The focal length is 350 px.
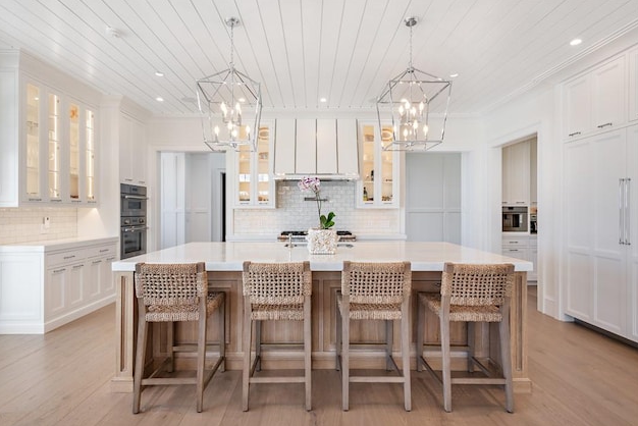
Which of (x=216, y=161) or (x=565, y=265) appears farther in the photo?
(x=216, y=161)

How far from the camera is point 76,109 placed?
4.39m

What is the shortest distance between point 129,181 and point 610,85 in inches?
235

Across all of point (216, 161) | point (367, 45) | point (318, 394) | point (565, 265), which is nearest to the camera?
point (318, 394)

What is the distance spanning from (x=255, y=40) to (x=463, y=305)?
2827 millimetres

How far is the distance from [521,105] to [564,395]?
12.4ft

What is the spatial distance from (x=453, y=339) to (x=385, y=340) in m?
0.53

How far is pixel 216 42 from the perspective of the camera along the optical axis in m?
3.27

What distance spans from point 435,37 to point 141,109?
4.40 m

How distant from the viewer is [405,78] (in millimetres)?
4267

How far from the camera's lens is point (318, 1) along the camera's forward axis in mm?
2634

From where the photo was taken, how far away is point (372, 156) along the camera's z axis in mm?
5621

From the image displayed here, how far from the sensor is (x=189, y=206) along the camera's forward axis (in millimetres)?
7826

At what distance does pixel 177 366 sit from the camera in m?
2.75

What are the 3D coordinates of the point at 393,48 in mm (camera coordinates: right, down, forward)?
(726, -1598, 3410)

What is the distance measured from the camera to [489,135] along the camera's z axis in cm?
554

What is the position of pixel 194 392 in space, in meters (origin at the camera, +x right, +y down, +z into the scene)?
(-0.88, 1.27, 2.45)

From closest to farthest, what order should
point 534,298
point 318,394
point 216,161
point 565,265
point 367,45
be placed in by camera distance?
point 318,394 → point 367,45 → point 565,265 → point 534,298 → point 216,161

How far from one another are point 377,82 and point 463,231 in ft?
10.5

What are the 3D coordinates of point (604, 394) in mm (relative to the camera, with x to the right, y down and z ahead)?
(1964, 1251, 2417)

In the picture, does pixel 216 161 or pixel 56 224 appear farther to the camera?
pixel 216 161

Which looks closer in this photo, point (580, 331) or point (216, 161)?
point (580, 331)

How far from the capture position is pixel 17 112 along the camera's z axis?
351cm
